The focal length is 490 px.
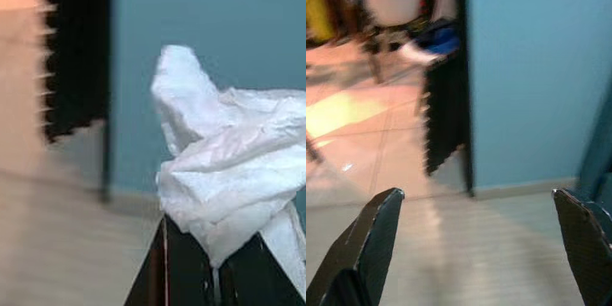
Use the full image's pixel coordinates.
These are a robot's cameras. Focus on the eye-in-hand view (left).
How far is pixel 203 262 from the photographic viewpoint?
8.0 centimetres

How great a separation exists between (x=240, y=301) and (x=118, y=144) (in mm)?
936

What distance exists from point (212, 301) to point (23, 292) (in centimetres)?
91.8

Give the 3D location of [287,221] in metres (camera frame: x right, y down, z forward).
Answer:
(0.023, 0.012, 0.085)

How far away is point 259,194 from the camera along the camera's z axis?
8.5cm

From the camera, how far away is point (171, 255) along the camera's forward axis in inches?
3.11

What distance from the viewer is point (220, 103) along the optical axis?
0.356 ft

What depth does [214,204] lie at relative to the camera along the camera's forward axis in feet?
0.277

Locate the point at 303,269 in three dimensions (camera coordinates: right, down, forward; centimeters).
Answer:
(2.6, 2.0, 8.4)

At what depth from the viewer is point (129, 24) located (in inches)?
32.23

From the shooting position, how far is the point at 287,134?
0.091 metres

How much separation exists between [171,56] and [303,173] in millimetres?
46

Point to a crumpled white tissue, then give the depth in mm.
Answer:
[245, 154], 89 mm

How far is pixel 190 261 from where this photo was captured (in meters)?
0.079
